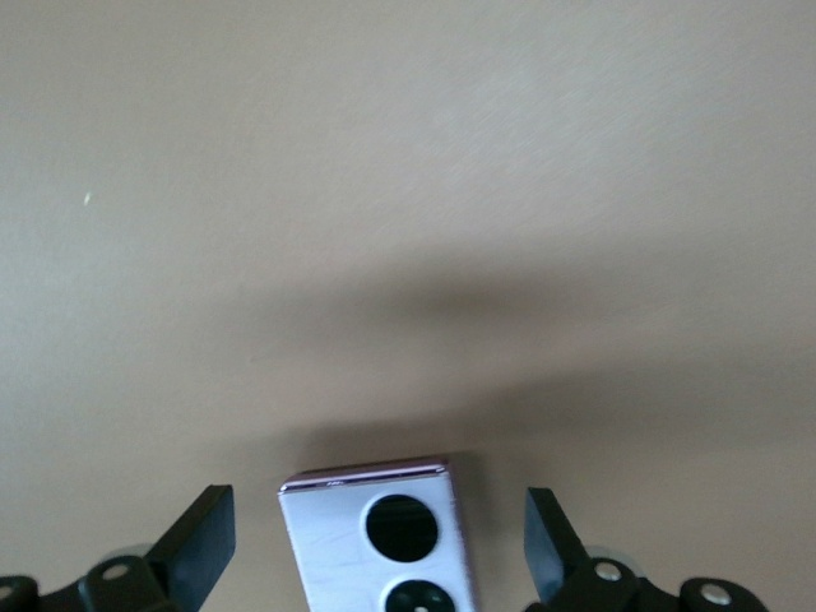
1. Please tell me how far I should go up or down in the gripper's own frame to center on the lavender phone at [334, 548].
down by 4.5 centimeters
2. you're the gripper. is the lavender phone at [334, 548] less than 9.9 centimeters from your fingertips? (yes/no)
yes
